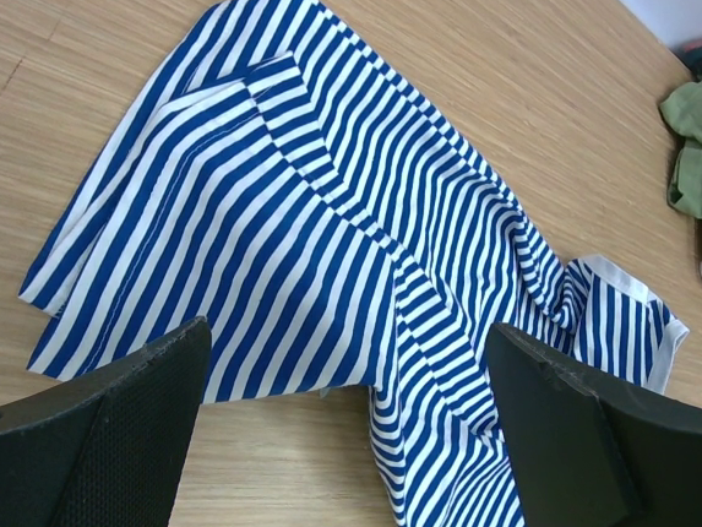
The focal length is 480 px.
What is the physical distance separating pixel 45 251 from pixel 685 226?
0.602 m

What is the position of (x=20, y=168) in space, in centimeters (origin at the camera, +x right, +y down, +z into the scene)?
(-13.1, -3.8, 19.3)

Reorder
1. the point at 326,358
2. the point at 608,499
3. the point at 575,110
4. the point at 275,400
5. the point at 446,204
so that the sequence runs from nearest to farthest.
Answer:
the point at 608,499
the point at 326,358
the point at 275,400
the point at 446,204
the point at 575,110

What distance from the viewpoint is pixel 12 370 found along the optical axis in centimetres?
17.8

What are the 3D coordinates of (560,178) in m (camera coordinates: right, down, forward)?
(0.179, -0.073, 0.407)

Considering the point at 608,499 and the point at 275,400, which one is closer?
the point at 608,499

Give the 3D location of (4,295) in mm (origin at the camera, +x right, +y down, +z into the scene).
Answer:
(-130, 12, 182)

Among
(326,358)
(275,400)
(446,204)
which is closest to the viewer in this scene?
(326,358)

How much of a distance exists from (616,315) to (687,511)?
0.306 metres

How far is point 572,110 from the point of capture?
1.446ft

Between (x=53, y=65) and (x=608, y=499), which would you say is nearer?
(x=608, y=499)

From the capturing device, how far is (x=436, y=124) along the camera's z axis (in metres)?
0.299

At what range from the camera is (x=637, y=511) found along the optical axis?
0.226 feet

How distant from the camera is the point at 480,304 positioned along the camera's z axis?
0.316 metres

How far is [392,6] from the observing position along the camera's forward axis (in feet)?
1.093

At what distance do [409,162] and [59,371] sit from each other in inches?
8.53

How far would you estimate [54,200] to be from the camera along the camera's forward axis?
0.647ft

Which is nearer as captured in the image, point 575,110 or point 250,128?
point 250,128

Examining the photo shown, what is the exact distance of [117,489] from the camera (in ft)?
0.291

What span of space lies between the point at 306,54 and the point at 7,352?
0.641 feet

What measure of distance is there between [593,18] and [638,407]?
55.0 centimetres

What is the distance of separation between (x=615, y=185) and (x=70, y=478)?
19.63 inches

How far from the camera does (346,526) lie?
0.778 feet
